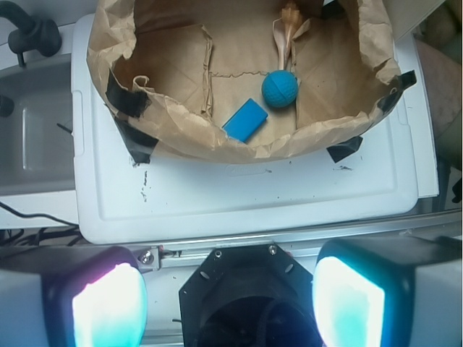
How far should the jaws open to grab the ball? -> 3.8 cm
What's the camera's distance to the ball? -> 25.0 cm
